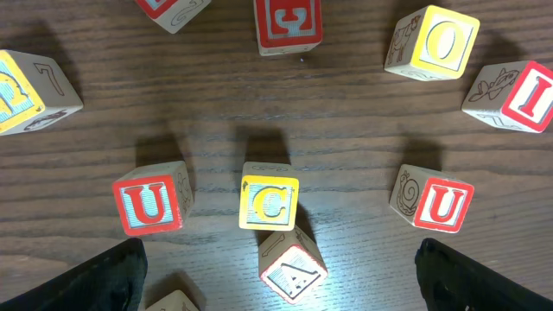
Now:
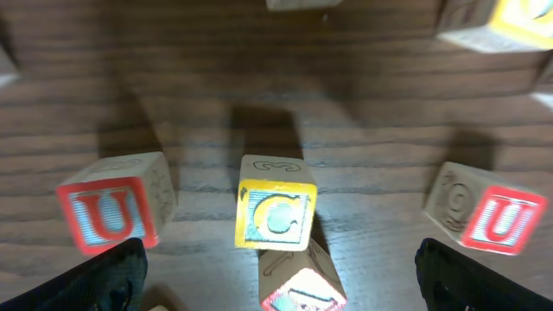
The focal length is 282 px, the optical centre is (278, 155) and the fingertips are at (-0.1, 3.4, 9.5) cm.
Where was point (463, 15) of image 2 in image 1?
[397, 56]
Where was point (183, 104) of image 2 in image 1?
[200, 124]
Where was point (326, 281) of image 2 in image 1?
[310, 257]
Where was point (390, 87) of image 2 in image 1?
[354, 108]
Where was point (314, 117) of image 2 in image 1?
[297, 131]
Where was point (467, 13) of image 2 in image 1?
[399, 55]
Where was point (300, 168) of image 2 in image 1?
[287, 169]
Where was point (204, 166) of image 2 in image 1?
[215, 171]
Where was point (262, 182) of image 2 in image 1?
[258, 177]
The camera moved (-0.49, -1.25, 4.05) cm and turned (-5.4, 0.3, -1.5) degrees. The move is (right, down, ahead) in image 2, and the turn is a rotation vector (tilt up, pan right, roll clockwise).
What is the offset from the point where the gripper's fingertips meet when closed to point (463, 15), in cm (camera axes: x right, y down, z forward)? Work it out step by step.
In image 1: (397, 56)
Lens distortion: small
With the camera's turn undone = (397, 56) rotated by (5.4, -0.3, 1.5) degrees = (403, 29)
Shift in x = 403 − 463 = -60 px
Pixels from centre = 403 − 278 = 125 px
Depth = (focal length × move right − pixels from centre × move ahead) ÷ shift = (282 × (-0.49) − 125 × 4.05) ÷ (-60) = (-138.18 − 506.25) ÷ (-60) = -644.43 ÷ (-60) = 10.7 cm
Right of the camera = (x − centre x) × depth ÷ focal length = (463 − 278) × 10.7 ÷ 282 = 7.0 cm
Down from the camera = (y − centre y) × depth ÷ focal length = (15 − 155) × 10.7 ÷ 282 = -5.3 cm
Offset = (right, down, depth) − fingertips = (7.0, -5.3, 10.7) − (-0.1, 3.4, 9.5) = (7.1, -8.7, 1.2) cm
Would the fingertips close on that exact spot? no
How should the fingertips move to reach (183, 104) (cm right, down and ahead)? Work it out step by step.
In image 1: (200, 124)
Lens distortion: small
With the camera's turn undone = (200, 124) rotated by (5.4, -0.3, 1.5) degrees = (198, 95)
Shift in x = 198 − 183 = 15 px
Pixels from centre = 198 − 278 = -80 px
Depth = (focal length × move right − pixels from centre × move ahead) ÷ shift = (282 × (-0.49) − (-80) × 4.05) ÷ 15 = (-138.18 − (-324)) ÷ 15 = 185.82 ÷ 15 = 12.4 cm
Right of the camera = (x − centre x) × depth ÷ focal length = (183 − 278) × 12.4 ÷ 282 = -4.2 cm
Down from the camera = (y − centre y) × depth ÷ focal length = (104 − 155) × 12.4 ÷ 282 = -2.2 cm
Offset = (right, down, depth) − fingertips = (-4.2, -2.2, 12.4) − (-0.1, 3.4, 9.5) = (-4.1, -5.6, 2.9) cm
Would the fingertips close on that exact spot? no
